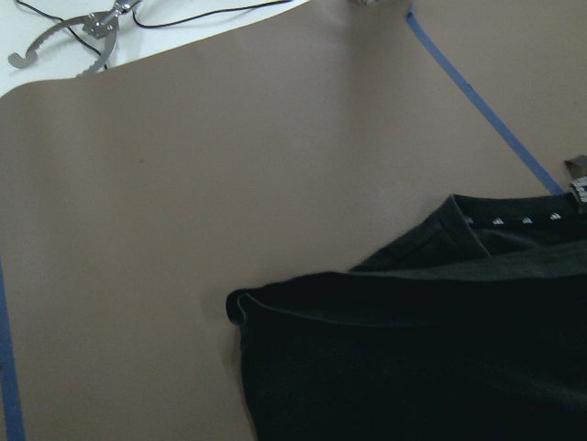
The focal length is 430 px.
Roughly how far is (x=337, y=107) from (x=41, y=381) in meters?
0.296

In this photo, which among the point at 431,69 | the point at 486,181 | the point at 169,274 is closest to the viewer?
the point at 169,274

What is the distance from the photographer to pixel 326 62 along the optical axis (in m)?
0.391

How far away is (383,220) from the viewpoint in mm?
314

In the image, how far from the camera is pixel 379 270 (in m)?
0.292

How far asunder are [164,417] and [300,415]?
82 millimetres

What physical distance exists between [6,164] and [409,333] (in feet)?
1.104

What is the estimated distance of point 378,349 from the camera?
0.264m

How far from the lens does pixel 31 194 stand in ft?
1.090

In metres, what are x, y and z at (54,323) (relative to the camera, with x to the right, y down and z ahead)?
(-0.160, 0.067, 0.285)

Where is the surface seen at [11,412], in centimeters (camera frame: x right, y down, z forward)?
(-17.3, 11.6, 25.9)

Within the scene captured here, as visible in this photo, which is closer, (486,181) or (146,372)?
(146,372)

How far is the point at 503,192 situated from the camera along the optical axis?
1.059ft

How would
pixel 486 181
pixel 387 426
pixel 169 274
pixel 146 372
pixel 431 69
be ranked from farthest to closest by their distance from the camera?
pixel 431 69
pixel 486 181
pixel 169 274
pixel 146 372
pixel 387 426

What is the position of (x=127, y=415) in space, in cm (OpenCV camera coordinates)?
(-10.0, 11.6, 25.7)

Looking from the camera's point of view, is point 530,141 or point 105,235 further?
point 530,141

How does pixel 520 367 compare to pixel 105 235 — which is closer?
pixel 520 367

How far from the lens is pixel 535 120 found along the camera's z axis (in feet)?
1.160

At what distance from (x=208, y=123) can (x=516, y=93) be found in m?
0.266

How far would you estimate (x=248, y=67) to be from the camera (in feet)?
1.280

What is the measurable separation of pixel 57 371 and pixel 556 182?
377 mm

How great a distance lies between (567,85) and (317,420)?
34.7 centimetres

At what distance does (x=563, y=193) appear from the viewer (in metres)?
0.321
